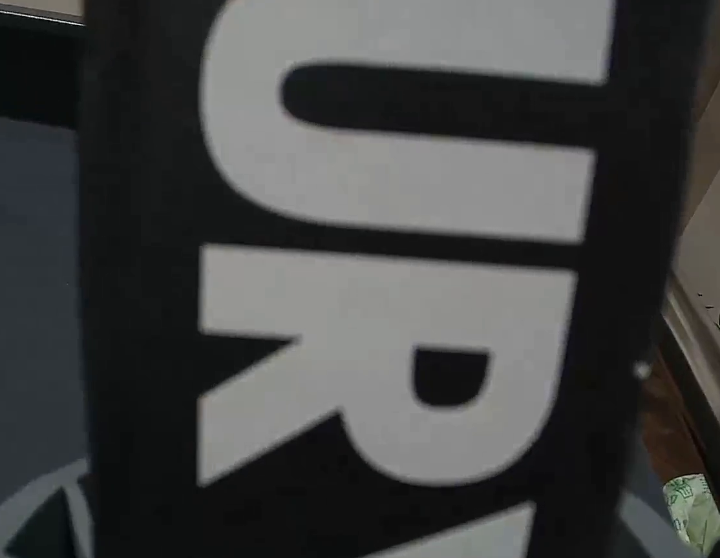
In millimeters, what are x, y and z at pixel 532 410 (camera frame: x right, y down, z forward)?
(16, 12, 58)

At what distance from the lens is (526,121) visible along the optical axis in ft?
0.183

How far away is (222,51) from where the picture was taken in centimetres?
5.4

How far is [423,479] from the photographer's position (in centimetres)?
5.8

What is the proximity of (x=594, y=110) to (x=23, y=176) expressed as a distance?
259 mm

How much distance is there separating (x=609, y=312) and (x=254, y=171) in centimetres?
3.5

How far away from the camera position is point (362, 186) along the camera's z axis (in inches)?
2.19

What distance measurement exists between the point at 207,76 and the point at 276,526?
0.137 feet

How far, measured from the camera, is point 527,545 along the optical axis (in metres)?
0.059

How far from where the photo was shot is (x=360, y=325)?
0.186 ft

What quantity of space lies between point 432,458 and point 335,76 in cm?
3.6

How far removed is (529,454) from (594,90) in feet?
0.111

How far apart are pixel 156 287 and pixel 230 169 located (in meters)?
0.013

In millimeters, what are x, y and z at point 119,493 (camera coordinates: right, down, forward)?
(-23, 21, 58)

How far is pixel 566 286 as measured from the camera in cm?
5.7

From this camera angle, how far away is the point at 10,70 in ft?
0.866

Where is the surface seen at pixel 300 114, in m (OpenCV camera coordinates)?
(-0.005, -0.014, 0.055)

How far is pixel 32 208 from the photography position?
24.3 cm
